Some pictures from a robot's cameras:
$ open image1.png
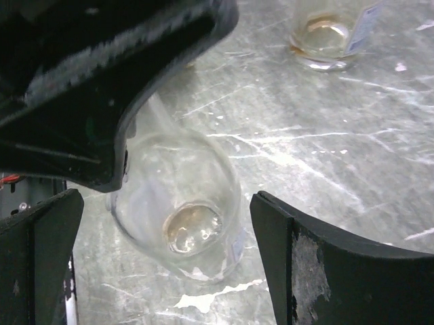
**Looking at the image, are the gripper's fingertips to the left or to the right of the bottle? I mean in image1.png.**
left

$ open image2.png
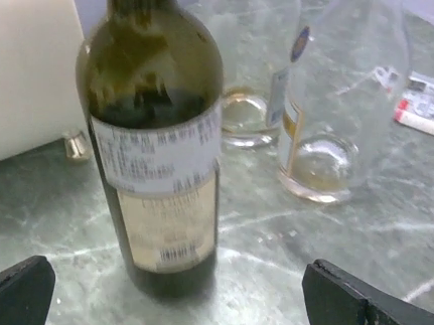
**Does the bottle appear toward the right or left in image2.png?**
left

